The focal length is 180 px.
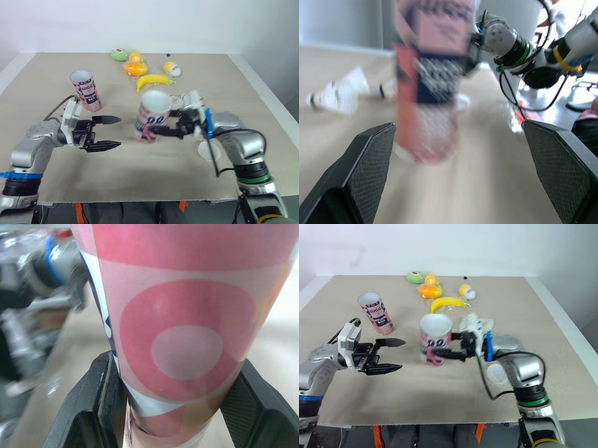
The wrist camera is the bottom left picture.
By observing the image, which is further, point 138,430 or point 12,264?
point 12,264

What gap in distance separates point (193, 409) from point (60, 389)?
0.214 meters

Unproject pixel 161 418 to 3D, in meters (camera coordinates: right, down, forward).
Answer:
(0.004, 0.029, 0.065)

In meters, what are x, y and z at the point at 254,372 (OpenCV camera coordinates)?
(0.038, 0.013, 0.067)

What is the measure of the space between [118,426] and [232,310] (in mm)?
53

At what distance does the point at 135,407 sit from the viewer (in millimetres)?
69

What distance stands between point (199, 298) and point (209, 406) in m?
0.040

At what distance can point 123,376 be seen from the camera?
0.064m

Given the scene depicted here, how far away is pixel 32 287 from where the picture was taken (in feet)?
0.894

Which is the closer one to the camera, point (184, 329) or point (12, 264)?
point (184, 329)

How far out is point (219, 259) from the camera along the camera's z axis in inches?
1.71

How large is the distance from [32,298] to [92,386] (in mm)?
286

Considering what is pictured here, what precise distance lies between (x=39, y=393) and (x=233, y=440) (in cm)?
23.2

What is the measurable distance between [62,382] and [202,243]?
247 millimetres

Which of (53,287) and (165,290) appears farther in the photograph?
(53,287)

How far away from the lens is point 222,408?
74mm

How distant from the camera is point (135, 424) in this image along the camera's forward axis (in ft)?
0.254

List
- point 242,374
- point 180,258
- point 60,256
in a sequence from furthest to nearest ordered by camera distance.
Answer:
1. point 60,256
2. point 242,374
3. point 180,258

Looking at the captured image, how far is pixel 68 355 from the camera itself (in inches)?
10.94

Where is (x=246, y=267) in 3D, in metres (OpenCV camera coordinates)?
(0.024, -0.017, 0.046)

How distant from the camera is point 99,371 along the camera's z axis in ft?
0.219

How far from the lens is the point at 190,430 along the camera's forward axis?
72 mm

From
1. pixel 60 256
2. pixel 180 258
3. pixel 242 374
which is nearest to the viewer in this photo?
pixel 180 258
